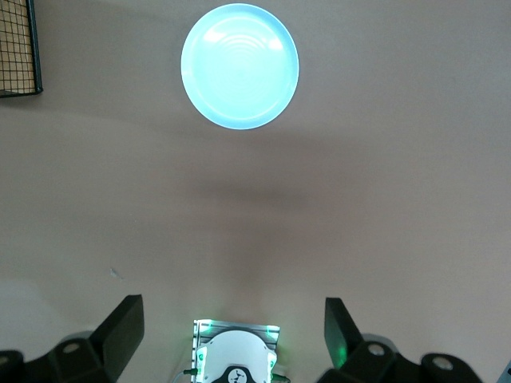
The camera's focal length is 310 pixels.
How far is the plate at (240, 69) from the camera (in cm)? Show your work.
Actual span: about 18.6 cm
Opposite edges: (181, 66), (298, 66)
Apparent span = 298 - 181 = 117 px
Depth = focal length * actual span / apparent span = 310 * 18.6 / 117 = 49.3 cm
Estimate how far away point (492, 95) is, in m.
0.52
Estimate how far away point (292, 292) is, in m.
0.67
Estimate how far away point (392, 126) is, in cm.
53.7
